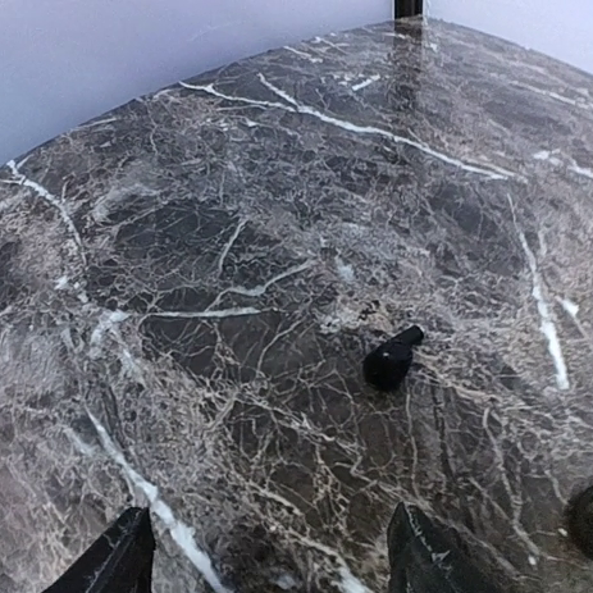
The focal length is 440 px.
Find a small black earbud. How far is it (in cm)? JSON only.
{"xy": [386, 368], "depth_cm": 14.4}
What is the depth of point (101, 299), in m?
0.186
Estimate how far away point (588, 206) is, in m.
0.194
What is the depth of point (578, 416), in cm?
12.5
